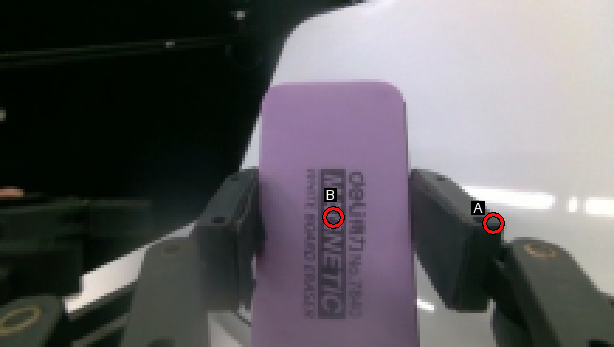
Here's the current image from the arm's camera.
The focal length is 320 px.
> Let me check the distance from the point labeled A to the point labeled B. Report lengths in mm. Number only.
42
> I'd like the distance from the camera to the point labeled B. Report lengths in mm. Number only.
95
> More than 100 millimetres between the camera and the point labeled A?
No
